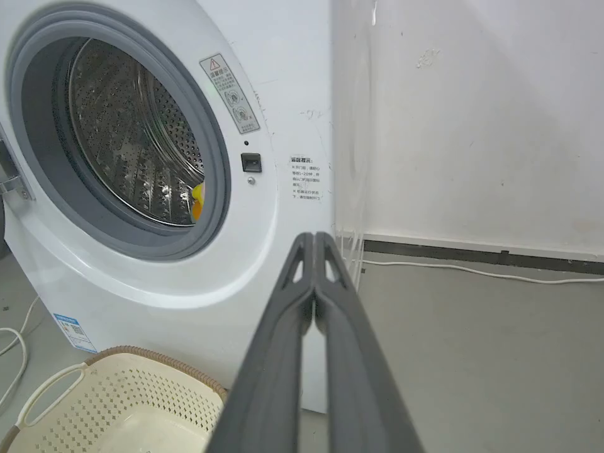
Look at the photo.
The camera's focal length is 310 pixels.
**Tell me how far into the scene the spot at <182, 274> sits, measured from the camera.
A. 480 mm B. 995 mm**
A. 480 mm

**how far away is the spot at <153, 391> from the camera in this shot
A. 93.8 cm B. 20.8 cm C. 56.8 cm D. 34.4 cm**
C. 56.8 cm

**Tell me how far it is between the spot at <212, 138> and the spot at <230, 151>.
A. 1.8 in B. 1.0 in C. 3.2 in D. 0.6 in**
B. 1.0 in

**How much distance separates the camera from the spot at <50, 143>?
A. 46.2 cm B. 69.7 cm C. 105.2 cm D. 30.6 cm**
A. 46.2 cm

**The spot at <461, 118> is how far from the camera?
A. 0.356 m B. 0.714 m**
B. 0.714 m

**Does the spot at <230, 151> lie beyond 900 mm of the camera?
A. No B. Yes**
A. No

